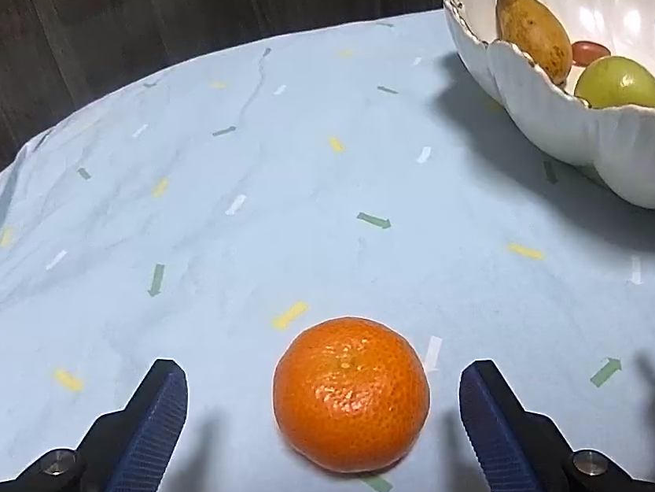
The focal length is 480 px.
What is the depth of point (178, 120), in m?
0.295
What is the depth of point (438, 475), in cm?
12.9
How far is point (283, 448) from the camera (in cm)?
14.1
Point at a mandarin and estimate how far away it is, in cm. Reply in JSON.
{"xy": [351, 392], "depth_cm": 12.0}
